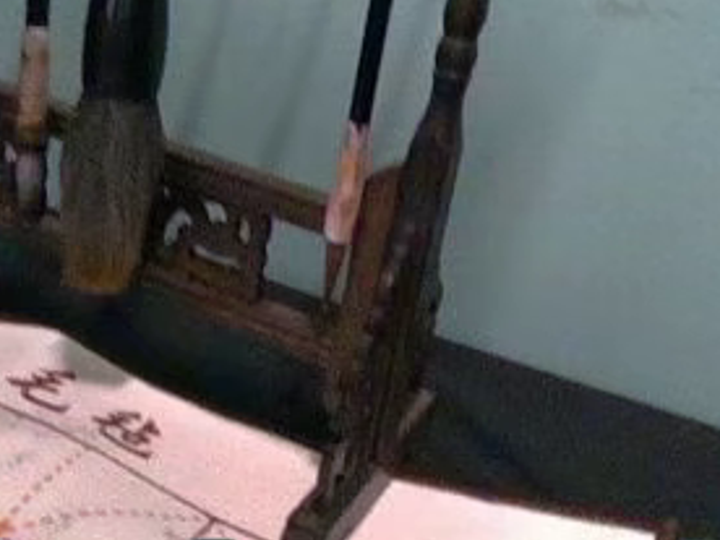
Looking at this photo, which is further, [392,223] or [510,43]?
[510,43]

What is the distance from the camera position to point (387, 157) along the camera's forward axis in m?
0.456

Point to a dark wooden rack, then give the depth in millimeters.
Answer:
[447, 116], 297 millimeters

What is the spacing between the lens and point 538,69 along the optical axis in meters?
0.417

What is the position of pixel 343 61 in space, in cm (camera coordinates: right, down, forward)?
(-0.7, -9.2, 45.0)

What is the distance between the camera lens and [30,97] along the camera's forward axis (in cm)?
35.0

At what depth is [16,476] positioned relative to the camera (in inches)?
13.17

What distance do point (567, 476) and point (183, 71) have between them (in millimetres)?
251

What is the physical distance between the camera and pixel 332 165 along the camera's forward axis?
46.7cm

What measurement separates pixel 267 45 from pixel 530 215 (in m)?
0.140

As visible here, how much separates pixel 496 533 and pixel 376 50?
0.168 m

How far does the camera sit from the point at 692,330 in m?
0.429

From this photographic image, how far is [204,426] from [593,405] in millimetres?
167

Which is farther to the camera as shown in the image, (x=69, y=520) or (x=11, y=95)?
(x=11, y=95)

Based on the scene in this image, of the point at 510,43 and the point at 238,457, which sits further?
the point at 510,43

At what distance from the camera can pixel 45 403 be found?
371 mm

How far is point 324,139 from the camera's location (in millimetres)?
464

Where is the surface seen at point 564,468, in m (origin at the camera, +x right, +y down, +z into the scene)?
(0.079, 0.076, 0.394)
